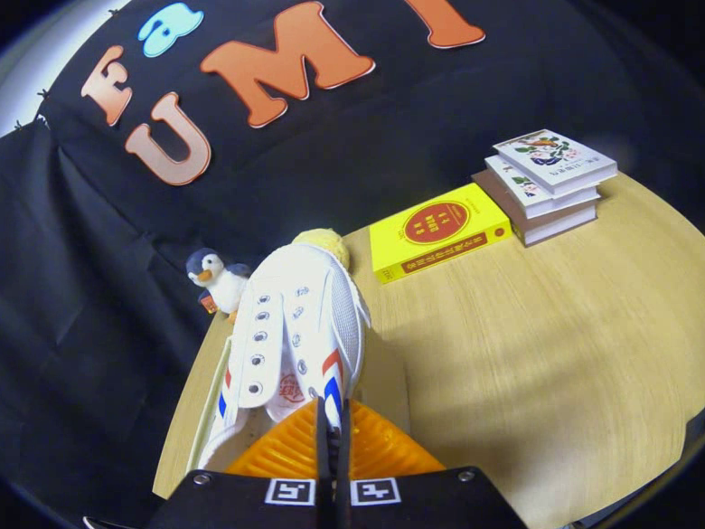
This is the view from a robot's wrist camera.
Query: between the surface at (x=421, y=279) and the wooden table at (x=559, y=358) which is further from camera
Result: The surface at (x=421, y=279).
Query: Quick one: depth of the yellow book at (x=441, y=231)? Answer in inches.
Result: 20.6in.
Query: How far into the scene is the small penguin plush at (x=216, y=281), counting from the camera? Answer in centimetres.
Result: 67.8cm.
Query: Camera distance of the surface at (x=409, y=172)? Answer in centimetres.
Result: 73.4cm.
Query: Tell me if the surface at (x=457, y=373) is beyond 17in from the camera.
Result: No.
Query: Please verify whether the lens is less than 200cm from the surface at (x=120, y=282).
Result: Yes.
